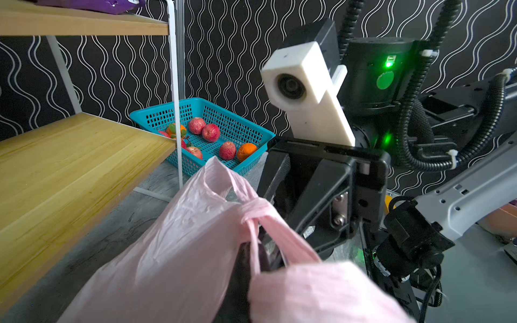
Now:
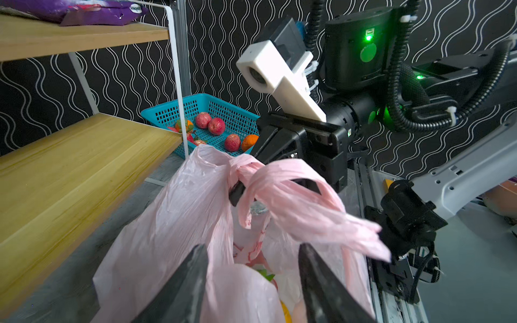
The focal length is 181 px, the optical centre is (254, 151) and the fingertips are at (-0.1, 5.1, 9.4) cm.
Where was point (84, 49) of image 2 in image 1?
[69, 34]
